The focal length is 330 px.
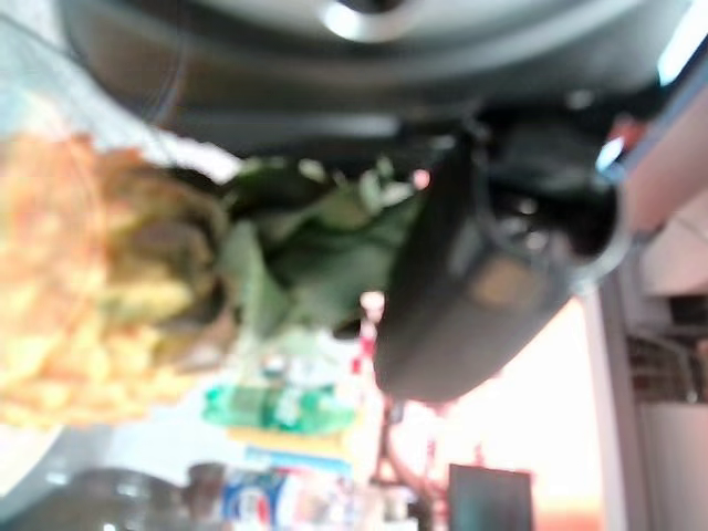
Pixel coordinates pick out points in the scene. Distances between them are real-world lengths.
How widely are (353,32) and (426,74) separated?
2.5cm

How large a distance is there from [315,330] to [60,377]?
0.087 metres

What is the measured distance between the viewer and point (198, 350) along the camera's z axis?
101 mm

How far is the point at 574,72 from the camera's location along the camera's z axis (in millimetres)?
49

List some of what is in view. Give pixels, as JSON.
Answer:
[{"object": "leaves", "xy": [299, 249]}]

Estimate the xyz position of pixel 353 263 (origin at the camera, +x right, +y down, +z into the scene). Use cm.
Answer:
(-0.5, -0.4, 9.1)

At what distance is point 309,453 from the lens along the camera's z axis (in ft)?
1.417

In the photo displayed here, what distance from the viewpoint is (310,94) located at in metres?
0.082

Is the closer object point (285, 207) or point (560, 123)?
point (560, 123)

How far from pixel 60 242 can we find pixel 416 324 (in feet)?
0.379

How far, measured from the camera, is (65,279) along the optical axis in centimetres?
10.3

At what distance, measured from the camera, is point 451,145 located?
0.198 feet

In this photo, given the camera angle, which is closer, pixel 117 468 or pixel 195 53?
pixel 195 53

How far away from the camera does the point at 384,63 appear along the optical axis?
0.245 ft

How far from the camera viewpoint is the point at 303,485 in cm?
38.4

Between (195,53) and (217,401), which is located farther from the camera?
(217,401)

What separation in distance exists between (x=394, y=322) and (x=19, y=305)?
0.110 m

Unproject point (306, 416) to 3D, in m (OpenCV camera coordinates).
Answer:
(-0.079, 0.172, 0.416)
